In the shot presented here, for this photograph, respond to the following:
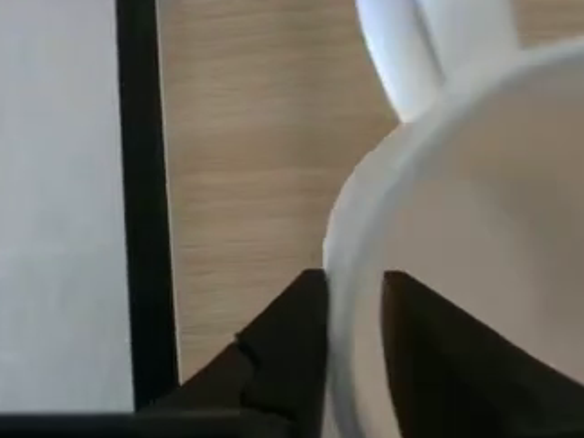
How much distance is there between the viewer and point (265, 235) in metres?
0.183

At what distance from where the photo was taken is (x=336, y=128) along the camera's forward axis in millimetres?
188

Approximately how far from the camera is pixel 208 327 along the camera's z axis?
0.584 ft

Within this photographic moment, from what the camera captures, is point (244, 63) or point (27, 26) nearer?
point (244, 63)

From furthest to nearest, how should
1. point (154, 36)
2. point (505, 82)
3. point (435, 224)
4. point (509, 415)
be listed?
point (154, 36), point (435, 224), point (505, 82), point (509, 415)

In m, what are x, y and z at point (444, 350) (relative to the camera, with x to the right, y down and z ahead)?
(0.019, 0.016, 0.073)

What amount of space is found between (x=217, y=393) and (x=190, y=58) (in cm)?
14.8

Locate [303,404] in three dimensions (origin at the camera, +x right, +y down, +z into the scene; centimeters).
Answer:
(0.1, 2.1, 6.6)

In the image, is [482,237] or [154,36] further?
[154,36]

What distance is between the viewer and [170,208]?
18.4 cm

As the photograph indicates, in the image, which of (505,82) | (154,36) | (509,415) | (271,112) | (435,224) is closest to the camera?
(509,415)

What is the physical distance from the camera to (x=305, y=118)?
18.8cm

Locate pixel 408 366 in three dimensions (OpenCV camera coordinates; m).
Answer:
(0.017, 0.022, 0.086)

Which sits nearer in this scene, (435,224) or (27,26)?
(435,224)

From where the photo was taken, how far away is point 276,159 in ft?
0.611

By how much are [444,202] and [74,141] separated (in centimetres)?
26.7

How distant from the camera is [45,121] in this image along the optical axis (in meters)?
0.339

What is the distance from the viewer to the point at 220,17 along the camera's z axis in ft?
0.630

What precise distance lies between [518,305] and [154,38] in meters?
0.120

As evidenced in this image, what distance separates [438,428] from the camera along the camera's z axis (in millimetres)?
74

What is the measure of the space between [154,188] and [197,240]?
30mm

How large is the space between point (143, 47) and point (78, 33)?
21.4 centimetres

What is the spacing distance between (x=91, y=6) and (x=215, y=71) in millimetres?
202
